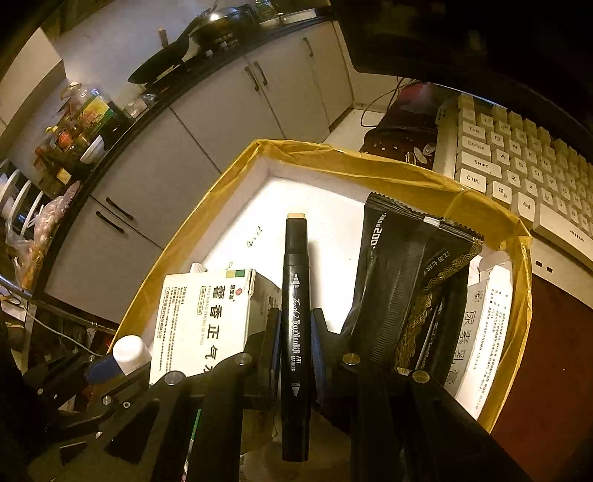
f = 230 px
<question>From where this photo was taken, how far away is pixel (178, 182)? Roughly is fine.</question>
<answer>73 cm.</answer>
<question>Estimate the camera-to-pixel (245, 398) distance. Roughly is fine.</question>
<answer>6 cm.</answer>
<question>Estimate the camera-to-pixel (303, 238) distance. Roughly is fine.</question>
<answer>13 cm.</answer>
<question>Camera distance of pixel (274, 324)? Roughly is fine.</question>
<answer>10 cm.</answer>
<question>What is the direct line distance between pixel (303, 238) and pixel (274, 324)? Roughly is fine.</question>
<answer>5 cm.</answer>
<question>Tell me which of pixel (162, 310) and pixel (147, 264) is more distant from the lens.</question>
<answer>Pixel (147, 264).</answer>
